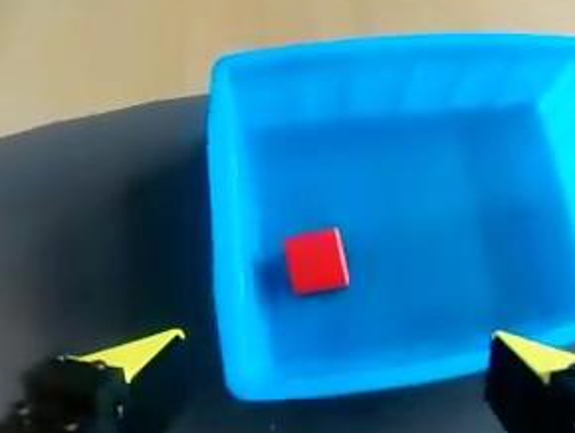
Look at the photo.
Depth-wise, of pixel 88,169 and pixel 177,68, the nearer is pixel 88,169.
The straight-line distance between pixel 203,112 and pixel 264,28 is 102.1 cm.
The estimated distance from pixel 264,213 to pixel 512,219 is 15.6 cm.
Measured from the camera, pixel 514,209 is 23.9 cm away.
